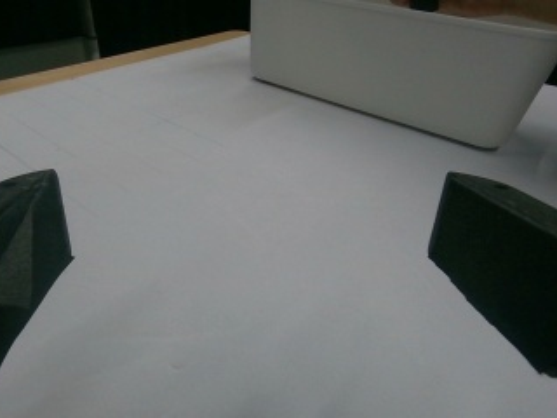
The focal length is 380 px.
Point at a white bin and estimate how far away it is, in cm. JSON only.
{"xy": [402, 79], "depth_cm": 32.5}
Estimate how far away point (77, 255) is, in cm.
20.1
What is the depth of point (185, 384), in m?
0.148
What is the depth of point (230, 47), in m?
0.558
